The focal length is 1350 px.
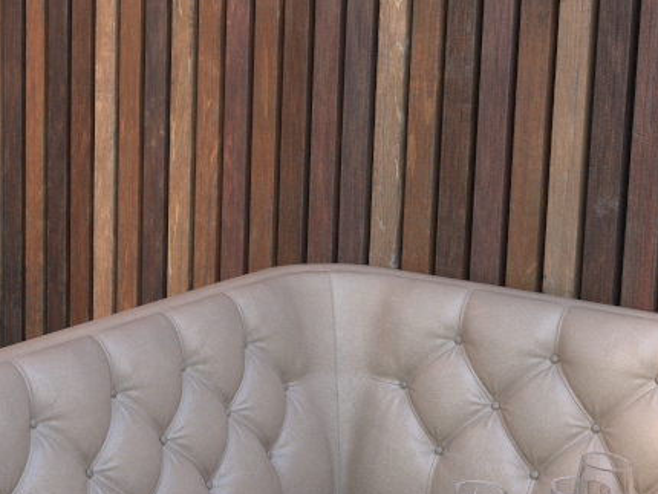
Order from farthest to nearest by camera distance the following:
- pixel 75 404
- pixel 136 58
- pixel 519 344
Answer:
pixel 136 58 → pixel 519 344 → pixel 75 404

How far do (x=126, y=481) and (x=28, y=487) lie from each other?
27 centimetres

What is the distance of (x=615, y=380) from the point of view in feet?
10.1

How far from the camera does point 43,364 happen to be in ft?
8.60

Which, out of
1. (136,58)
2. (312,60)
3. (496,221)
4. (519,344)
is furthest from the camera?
(136,58)

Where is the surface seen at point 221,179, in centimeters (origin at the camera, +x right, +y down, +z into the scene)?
(-31, -19, 386)

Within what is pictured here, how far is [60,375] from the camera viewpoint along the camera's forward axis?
264 cm

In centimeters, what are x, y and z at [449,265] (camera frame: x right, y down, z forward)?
(30, 4, 351)

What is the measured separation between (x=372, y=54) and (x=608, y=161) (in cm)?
68

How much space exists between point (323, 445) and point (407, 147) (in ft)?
2.59

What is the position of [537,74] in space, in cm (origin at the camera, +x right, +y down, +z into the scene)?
(50, -42, 330)

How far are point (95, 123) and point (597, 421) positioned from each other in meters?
1.76

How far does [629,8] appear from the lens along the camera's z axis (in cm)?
316

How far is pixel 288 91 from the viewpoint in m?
3.67

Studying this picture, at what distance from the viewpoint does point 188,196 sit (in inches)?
154

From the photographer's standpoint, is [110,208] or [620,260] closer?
[620,260]

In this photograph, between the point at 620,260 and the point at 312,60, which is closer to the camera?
the point at 620,260

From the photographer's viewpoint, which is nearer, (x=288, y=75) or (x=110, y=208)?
(x=288, y=75)

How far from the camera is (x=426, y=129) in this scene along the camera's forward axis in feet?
11.4

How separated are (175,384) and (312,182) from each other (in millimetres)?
953

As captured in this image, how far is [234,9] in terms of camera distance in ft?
12.2

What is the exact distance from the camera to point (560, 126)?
3.30 meters

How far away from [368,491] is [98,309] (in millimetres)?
1209
